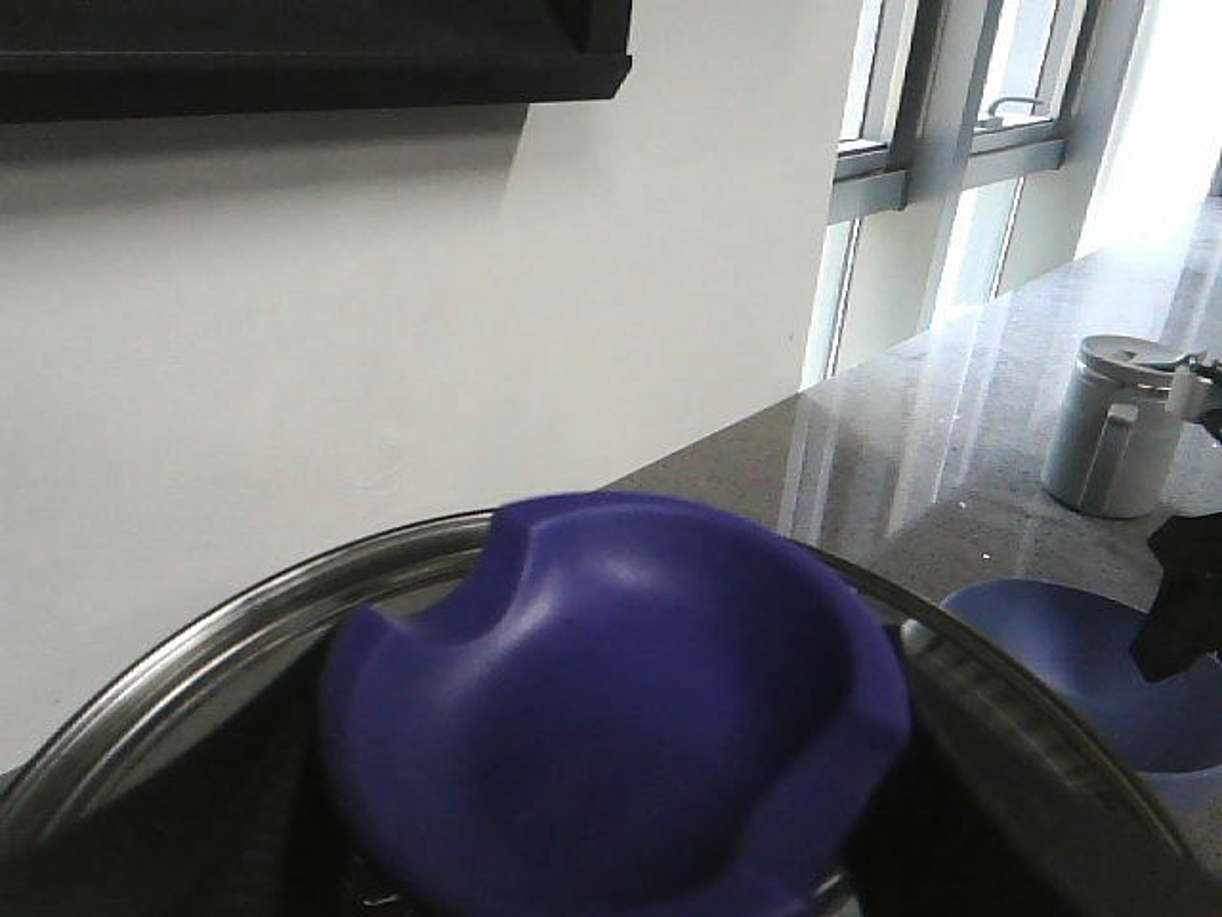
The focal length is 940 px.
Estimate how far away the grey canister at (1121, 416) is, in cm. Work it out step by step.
Physical size: about 14.4 cm
Edge pixels: (1093, 515), (1144, 341)
Size in pixels = sqrt((1144 - 1093)^2 + (515 - 341)^2) = 181 px
Distance from the camera = focal length * physical size / size in pixels = 940 * 14.4 / 181 = 74.8 cm
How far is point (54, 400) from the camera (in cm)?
40.6
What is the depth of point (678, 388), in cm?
77.4
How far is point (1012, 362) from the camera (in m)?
1.059
